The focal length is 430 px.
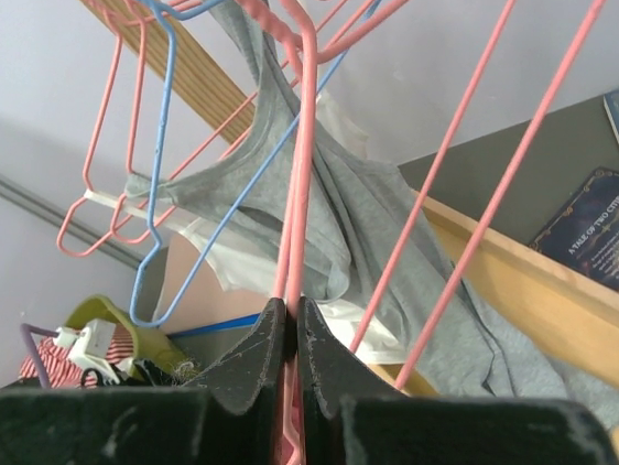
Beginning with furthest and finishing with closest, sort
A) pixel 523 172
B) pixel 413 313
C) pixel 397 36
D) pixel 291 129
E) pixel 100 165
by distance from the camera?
1. pixel 100 165
2. pixel 523 172
3. pixel 397 36
4. pixel 413 313
5. pixel 291 129

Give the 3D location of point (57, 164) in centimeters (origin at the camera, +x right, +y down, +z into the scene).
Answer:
(-48.3, -13.0, 82.0)

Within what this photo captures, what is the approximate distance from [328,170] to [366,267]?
0.117 metres

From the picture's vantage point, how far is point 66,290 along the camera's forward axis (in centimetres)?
92.9

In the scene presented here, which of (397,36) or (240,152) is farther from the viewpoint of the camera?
(397,36)

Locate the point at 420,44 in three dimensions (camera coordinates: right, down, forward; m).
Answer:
(0.146, -0.248, 0.578)

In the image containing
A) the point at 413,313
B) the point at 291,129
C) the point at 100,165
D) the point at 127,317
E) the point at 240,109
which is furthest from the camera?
the point at 100,165

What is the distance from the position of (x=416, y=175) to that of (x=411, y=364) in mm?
343

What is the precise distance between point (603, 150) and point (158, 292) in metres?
0.868

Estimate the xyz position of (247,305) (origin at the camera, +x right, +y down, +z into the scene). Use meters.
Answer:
(-0.112, 0.132, 0.774)

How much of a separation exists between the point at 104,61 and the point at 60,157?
10.50 inches

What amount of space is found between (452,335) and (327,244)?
20.4 centimetres

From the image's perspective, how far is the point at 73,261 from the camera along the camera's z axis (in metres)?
0.958

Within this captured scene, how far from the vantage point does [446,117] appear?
674mm

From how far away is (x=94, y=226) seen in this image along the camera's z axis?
0.988 metres

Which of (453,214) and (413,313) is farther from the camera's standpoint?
(453,214)

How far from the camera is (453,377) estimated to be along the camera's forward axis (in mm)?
500

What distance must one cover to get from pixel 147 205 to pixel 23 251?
0.615 meters

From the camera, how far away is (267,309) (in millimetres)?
129

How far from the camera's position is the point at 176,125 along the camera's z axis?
2.362ft

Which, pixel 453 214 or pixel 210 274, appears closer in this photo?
pixel 453 214

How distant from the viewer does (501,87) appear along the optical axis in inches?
24.52

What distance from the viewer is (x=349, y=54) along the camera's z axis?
597 millimetres
